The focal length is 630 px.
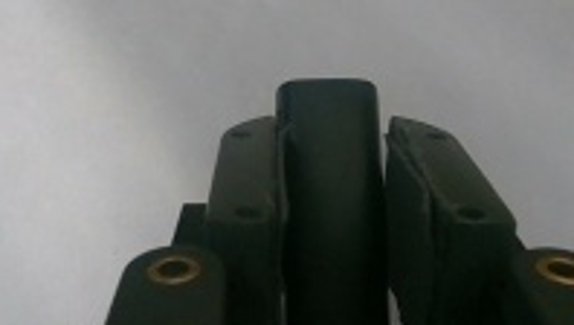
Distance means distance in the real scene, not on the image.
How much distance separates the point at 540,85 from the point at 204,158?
8.2cm

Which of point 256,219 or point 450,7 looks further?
point 450,7

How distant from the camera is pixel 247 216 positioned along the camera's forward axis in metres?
0.077

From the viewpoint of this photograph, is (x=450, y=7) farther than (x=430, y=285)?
Yes

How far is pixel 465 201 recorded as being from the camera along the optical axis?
7.7 centimetres

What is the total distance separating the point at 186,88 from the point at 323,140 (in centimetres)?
6.2

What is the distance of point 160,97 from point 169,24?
2.3 centimetres

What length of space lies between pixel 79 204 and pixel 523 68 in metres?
0.109

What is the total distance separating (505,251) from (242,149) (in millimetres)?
39

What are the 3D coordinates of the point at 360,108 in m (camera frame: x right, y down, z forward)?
(0.012, -0.009, 0.100)

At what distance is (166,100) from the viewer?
14.9cm

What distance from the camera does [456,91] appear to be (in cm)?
15.1

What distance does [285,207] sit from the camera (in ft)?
0.297

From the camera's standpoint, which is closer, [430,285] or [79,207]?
[430,285]

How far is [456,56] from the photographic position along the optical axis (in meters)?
0.156

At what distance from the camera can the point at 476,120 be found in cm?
14.7

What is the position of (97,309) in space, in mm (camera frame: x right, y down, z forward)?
(-37, 29, 123)

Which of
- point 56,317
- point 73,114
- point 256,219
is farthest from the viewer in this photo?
point 73,114

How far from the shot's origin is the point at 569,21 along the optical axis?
0.533ft

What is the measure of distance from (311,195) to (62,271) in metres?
0.061

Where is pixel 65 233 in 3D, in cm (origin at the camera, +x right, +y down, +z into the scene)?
(-4.7, 1.5, 13.2)

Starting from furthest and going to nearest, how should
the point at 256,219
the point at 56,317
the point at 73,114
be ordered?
the point at 73,114 > the point at 56,317 > the point at 256,219

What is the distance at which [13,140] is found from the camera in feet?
0.470
